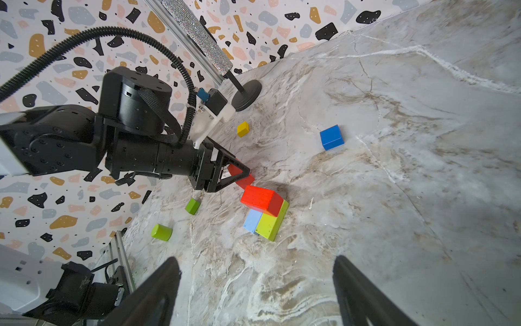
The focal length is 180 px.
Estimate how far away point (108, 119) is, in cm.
21.5
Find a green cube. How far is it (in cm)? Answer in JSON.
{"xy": [192, 206], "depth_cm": 43.2}
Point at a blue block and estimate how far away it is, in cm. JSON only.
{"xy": [332, 139], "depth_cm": 28.5}
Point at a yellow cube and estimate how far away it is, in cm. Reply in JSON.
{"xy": [268, 225], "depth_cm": 27.5}
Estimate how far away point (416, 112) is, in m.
0.243
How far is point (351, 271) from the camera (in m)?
0.079
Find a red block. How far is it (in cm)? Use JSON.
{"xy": [261, 199], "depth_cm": 27.0}
